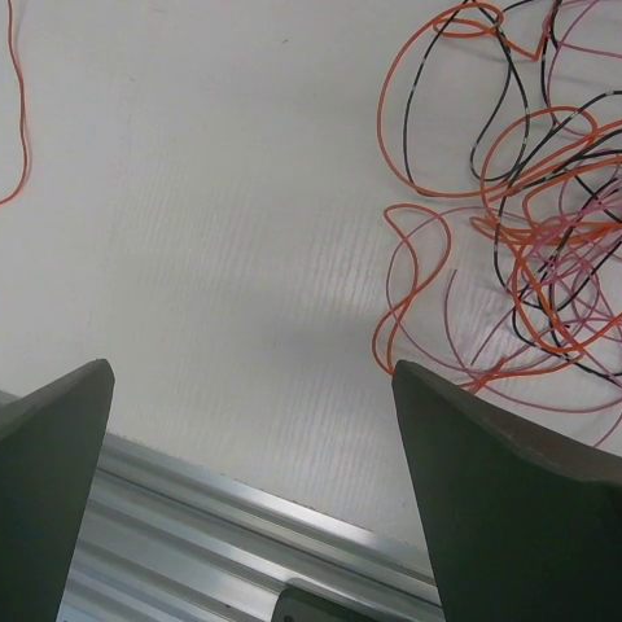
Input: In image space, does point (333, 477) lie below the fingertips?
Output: Yes
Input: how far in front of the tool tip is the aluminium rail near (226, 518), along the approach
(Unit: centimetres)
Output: Roughly 2.0 cm
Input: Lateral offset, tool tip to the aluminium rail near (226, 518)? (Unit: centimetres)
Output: Left 1.8 cm
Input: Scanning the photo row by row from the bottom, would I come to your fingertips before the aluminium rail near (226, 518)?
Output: No
